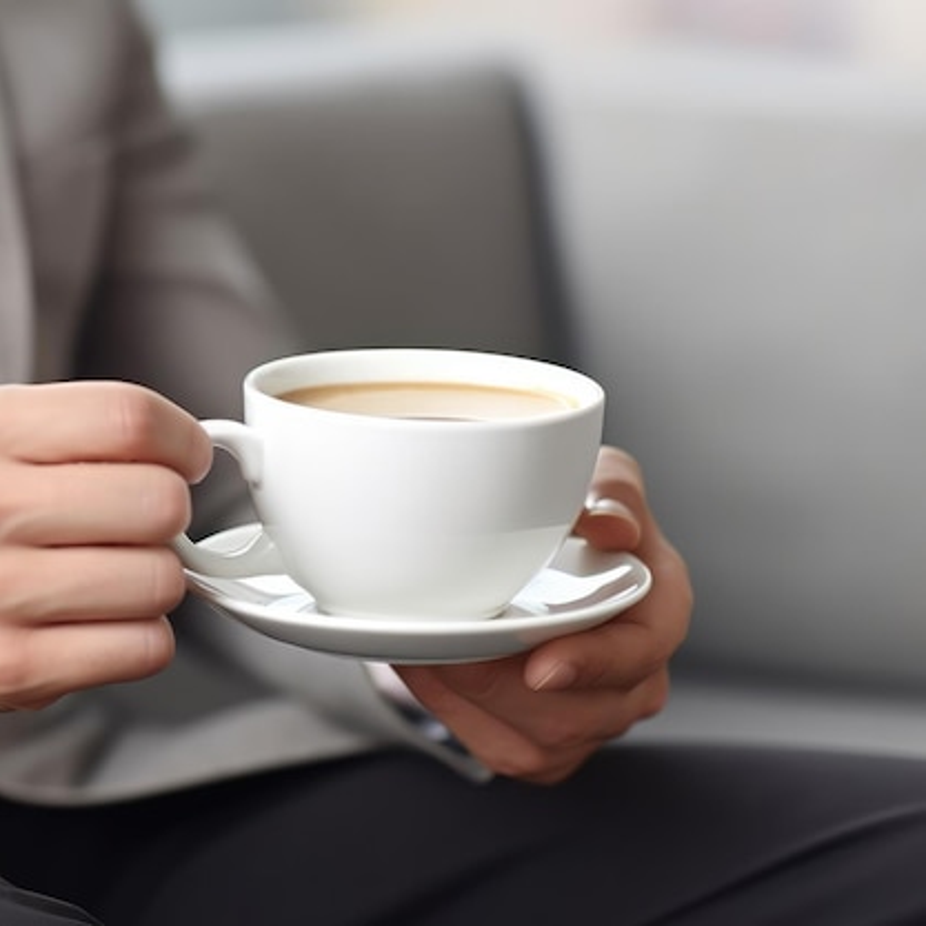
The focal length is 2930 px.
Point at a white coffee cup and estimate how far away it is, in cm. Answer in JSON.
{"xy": [409, 478], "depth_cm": 76.9}
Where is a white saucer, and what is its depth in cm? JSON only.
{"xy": [434, 640], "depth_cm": 76.1}
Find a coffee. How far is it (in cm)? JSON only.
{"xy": [431, 400], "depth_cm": 82.8}
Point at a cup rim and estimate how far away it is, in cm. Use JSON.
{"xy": [423, 369], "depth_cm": 83.2}
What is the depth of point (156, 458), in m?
0.770
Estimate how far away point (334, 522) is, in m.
0.784
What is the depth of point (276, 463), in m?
0.792
